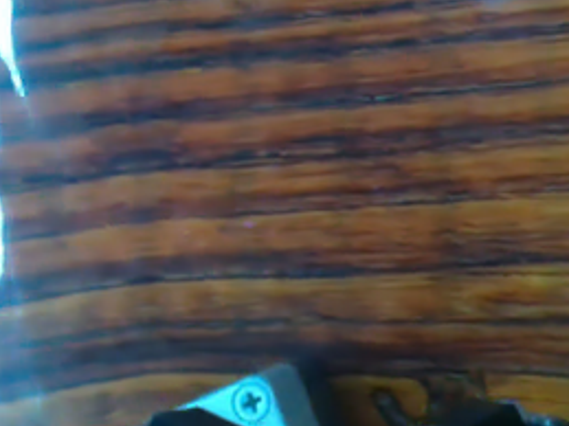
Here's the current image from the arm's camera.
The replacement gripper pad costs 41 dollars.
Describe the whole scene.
A glossy brown surface with dark, roughly horizontal wood-grain stripes fills most of the view. At the bottom edge there is a grey part with a screw in it, along with some dark shapes that are hard to make out. Bright reflections show along the left edge.
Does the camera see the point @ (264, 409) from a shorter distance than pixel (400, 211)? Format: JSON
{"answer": true}
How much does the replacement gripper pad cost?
41 dollars.
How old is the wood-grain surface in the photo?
Can't tell from the photo.
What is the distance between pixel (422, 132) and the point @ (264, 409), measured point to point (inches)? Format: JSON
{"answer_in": 5.3}
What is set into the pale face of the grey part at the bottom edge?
A cross-head screw.
